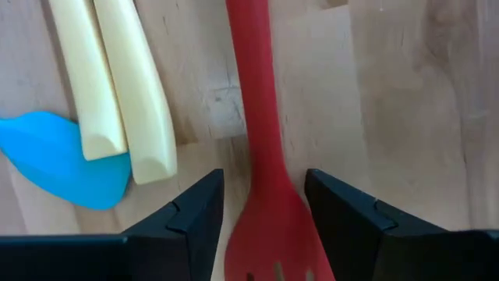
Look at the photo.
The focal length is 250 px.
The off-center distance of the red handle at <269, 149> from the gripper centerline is 0.3 cm left.
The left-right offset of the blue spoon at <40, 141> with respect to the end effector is 9.1 cm left.
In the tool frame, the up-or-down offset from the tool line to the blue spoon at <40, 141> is 2.0 cm up.
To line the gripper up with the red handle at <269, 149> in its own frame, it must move 2.1 cm up.
